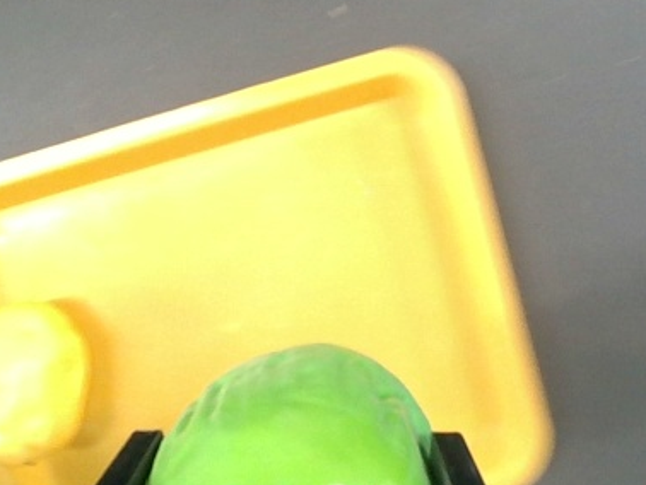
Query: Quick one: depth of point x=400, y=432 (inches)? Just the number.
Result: 5.1
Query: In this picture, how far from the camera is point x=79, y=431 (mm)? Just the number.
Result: 413
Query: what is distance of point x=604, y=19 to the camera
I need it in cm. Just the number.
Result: 38.0
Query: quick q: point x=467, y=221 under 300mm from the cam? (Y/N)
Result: N.
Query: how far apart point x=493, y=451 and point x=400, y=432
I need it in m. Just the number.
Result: 0.281
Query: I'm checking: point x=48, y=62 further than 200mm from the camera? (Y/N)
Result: Y.
